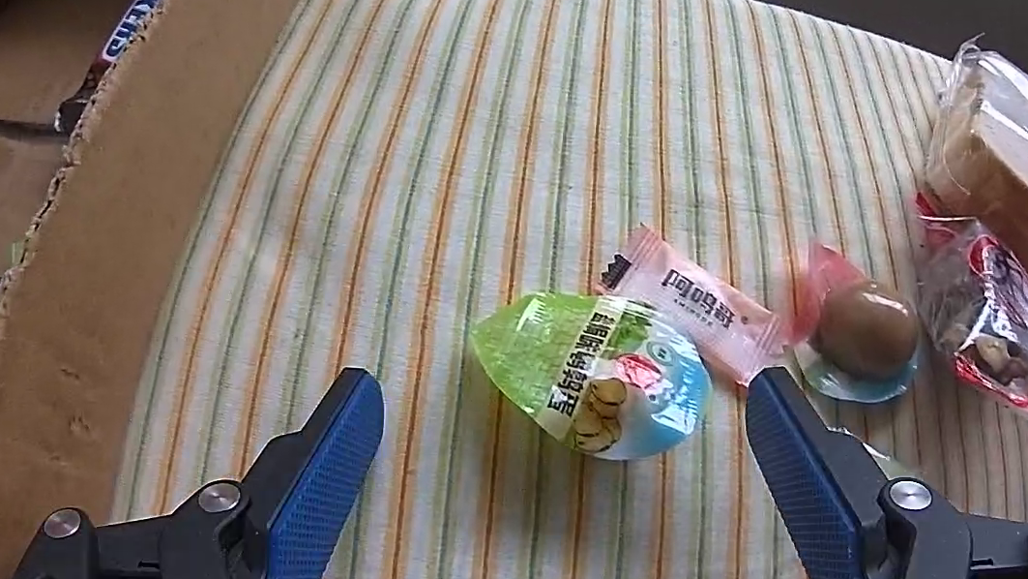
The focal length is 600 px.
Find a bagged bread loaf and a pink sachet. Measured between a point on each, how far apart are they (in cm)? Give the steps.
Bagged bread loaf: at (1019, 163), depth ~ 14.5 cm
Pink sachet: at (734, 333), depth ~ 13.6 cm
Offset in the image plane ~ 11.1 cm
Depth offset = 14.5 - 13.6 = 0.9 cm
Distance = sqrt(offset in the image plane**2 + depth offset**2) = sqrt(11.1**2 + 0.9**2) = 11.1 cm
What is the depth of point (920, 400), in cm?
13.8
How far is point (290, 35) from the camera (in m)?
0.169
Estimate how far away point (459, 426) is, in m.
0.119
